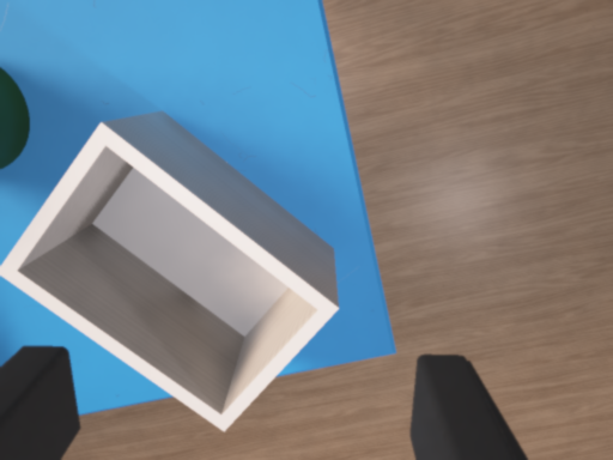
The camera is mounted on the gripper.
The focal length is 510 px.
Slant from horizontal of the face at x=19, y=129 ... 88 deg
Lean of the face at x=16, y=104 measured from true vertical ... 2 deg
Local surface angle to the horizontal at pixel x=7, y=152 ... 87 deg
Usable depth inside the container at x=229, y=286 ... 6 centimetres
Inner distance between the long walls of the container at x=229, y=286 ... 6 centimetres
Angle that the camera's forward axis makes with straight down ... 16 deg
